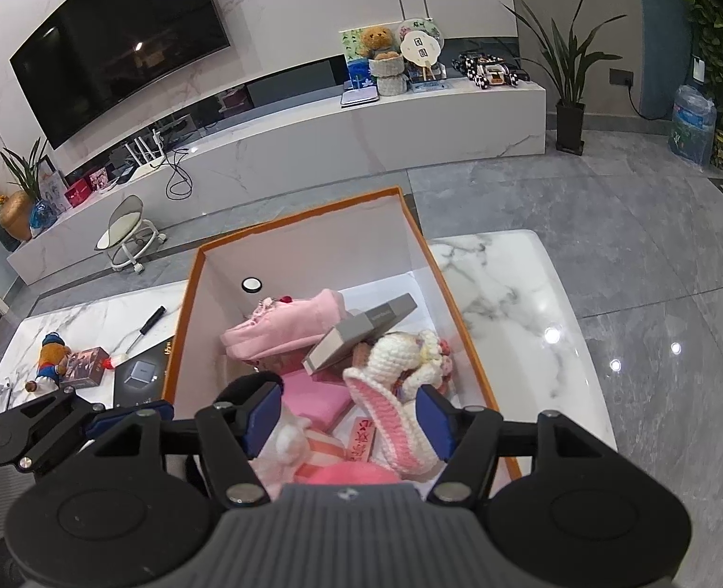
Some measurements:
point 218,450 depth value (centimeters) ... 7
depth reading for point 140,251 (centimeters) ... 137
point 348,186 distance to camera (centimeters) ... 141
